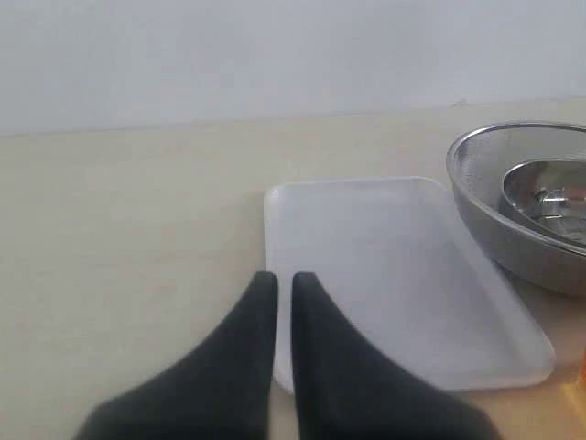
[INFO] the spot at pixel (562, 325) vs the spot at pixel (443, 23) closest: The spot at pixel (562, 325).
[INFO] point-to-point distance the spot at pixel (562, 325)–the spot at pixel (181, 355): 11.2 inches.
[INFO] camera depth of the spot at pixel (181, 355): 12.9 inches.
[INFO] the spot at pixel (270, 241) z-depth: 17.1 inches.
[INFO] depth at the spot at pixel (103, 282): 15.4 inches.
